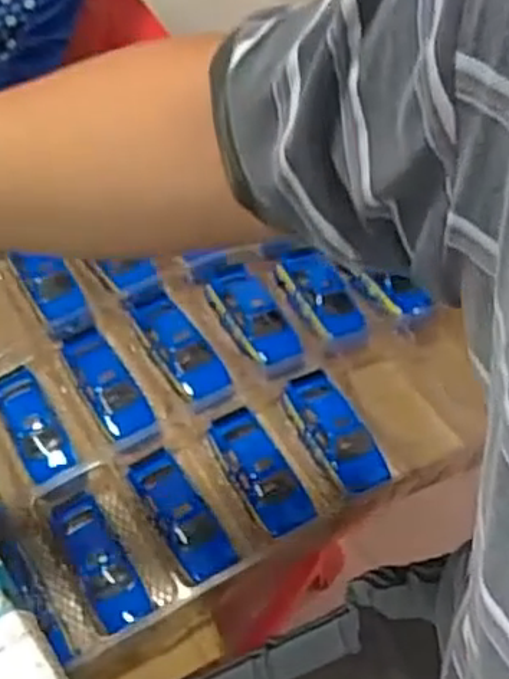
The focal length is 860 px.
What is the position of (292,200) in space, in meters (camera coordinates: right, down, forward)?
(0.014, -0.054, 0.367)

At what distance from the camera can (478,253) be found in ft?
0.99

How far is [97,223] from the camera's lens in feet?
1.48

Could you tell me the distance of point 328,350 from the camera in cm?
90.0

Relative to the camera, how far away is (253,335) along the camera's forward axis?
89.9 cm

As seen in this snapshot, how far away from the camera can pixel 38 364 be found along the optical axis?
87.4cm

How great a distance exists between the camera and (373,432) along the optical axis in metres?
0.81

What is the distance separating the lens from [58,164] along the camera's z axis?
43.8cm

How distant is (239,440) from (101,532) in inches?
5.98

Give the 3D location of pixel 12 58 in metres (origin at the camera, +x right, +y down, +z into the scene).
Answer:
(-0.260, -0.295, 0.948)

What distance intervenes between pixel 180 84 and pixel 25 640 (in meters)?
0.28

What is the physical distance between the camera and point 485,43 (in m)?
0.26

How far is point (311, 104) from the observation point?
337 mm

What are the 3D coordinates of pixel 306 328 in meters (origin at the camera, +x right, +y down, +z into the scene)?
(0.050, -0.008, 0.898)
